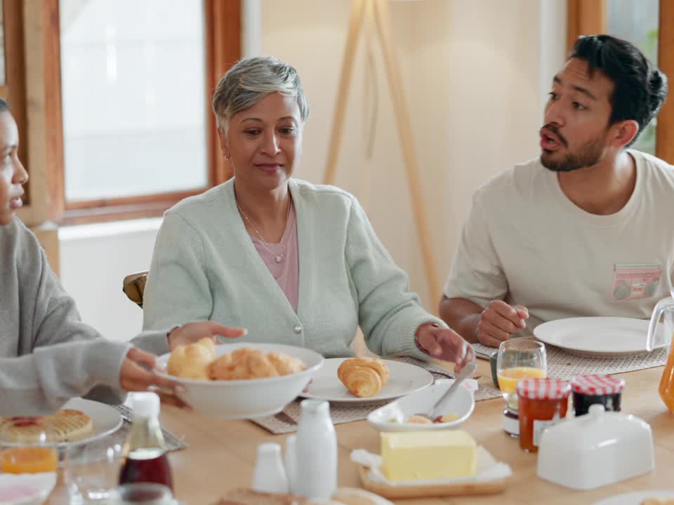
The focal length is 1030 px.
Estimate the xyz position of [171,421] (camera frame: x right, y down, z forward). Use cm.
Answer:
(-26, 27, 162)

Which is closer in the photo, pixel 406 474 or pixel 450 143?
pixel 406 474

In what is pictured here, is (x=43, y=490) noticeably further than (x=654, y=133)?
No

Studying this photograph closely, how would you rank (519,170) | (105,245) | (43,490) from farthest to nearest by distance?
(105,245)
(519,170)
(43,490)

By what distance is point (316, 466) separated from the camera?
4.09 feet

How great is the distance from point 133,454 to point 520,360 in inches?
29.3

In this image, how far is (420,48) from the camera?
12.9ft

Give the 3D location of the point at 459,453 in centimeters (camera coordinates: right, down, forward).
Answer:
(16, 26, 134)

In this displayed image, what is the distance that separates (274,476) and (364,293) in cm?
101

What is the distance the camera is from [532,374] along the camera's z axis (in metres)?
1.70

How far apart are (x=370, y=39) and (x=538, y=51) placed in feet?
2.09

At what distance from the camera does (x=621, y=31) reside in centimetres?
337

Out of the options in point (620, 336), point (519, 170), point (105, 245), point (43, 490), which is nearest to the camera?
point (43, 490)

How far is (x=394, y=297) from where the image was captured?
2.17 meters

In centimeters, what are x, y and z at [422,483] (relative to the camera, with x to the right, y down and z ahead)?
(11, 30, 133)

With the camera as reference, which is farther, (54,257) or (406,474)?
(54,257)

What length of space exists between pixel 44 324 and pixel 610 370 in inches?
40.7

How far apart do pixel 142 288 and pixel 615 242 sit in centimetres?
108

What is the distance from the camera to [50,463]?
4.21ft

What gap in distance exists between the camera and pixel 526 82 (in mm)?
3525

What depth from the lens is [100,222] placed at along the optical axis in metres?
3.77

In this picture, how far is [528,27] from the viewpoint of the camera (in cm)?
348

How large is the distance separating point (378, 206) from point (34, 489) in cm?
293
